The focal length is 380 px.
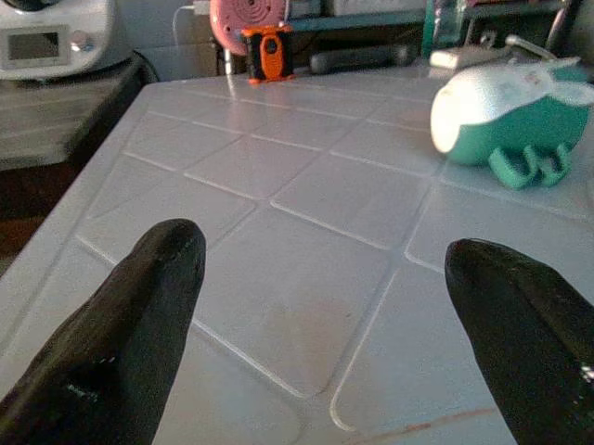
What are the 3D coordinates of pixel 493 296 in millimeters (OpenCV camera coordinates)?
(42, 16, 81)

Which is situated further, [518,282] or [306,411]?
[306,411]

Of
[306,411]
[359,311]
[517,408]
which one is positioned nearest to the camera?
[517,408]

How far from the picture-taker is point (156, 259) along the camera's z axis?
0.08 meters

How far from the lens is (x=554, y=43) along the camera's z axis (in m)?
0.81

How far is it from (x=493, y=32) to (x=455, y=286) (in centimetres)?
77.2

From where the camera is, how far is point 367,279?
0.688 ft

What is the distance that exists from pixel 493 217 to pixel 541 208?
1.55 inches

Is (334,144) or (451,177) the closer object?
(451,177)

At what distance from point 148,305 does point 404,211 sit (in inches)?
8.88

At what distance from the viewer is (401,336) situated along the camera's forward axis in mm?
174

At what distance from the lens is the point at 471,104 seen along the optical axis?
28.2 cm

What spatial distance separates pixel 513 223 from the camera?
0.25m

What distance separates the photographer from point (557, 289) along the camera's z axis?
0.07 meters

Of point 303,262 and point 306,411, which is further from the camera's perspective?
point 303,262

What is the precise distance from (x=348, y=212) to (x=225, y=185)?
0.359ft

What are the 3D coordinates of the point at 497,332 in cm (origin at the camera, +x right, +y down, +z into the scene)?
(4.1, 2.3, 7.9)

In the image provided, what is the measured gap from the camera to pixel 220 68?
2.786 ft

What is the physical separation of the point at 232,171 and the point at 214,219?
0.08 m

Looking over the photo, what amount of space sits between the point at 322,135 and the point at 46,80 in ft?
2.04

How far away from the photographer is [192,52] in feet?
3.13

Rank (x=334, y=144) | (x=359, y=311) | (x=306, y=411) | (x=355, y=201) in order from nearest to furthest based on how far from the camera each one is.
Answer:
1. (x=306, y=411)
2. (x=359, y=311)
3. (x=355, y=201)
4. (x=334, y=144)

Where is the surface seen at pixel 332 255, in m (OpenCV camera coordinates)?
(0.020, 0.020, 0.229)
